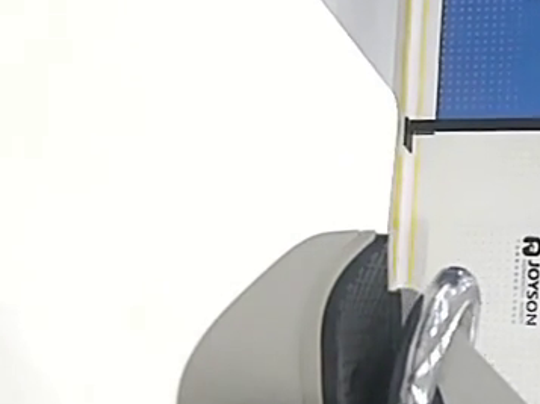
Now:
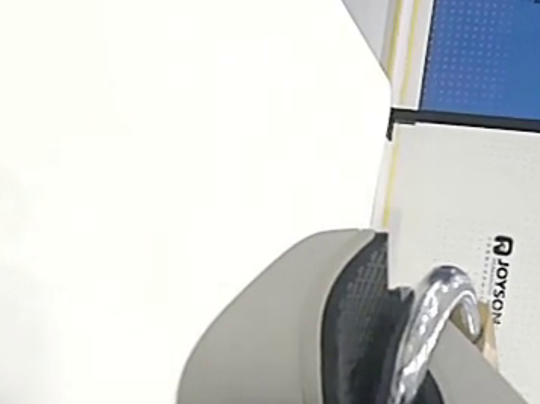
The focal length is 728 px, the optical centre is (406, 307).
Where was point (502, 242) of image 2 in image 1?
[531, 243]
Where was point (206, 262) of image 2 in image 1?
[218, 284]
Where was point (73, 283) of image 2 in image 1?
[84, 314]
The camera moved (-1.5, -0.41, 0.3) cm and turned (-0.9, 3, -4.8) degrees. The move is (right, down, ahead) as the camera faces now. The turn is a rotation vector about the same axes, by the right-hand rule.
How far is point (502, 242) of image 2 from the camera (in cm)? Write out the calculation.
In image 1: (531, 243)
Lens distortion: small
Without the rotation = (531, 243) rotated by (0.9, -3, 4.8) degrees = (498, 241)
Parallax in x = 498 - 502 = -4 px, too small to triangulate
Estimated depth ~ 321.3 cm
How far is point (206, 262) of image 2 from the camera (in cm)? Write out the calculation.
In image 1: (218, 284)
Lens distortion: small
Without the rotation = (218, 284) rotated by (0.9, -3, 4.8) degrees = (180, 255)
Parallax in x = 180 - 206 = -26 px
Pixels from centre = 180 - 406 = -226 px
Depth = (focal length * move right - pixels from centre * move ahead) / parallax = (728 * (-1.5) - (-226) * 0.3) / (-26) = (-1092 - (-67.8)) / (-26) = -1024.2 / (-26) = 39.4 cm
